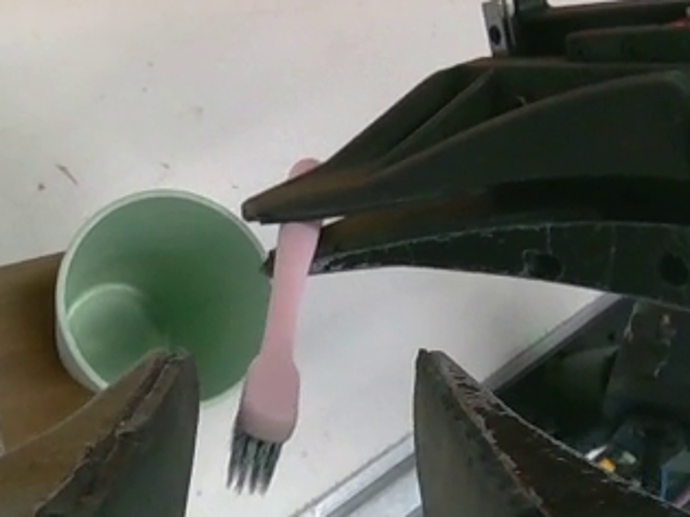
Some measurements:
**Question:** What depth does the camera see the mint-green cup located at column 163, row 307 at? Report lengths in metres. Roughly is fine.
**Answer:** ~0.45 metres

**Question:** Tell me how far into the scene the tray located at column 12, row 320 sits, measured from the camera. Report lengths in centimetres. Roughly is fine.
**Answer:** ~42 centimetres

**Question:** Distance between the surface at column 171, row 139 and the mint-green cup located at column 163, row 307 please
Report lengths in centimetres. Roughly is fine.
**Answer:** ~11 centimetres

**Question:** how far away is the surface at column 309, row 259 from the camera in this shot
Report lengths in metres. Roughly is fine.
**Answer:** ~0.23 metres

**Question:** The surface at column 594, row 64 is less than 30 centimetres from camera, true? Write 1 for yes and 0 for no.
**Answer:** 1

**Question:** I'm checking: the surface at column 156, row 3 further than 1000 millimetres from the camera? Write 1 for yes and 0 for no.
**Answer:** 0

